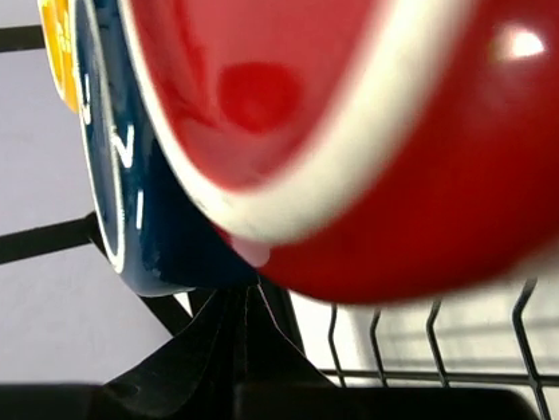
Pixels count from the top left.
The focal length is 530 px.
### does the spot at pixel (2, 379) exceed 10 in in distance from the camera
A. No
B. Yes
B

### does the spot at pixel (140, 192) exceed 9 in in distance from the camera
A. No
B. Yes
A

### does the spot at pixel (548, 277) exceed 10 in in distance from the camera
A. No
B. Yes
A

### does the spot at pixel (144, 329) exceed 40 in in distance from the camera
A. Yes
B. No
B

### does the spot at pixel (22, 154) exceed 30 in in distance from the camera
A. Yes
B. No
B

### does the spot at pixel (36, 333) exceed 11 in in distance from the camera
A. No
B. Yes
B

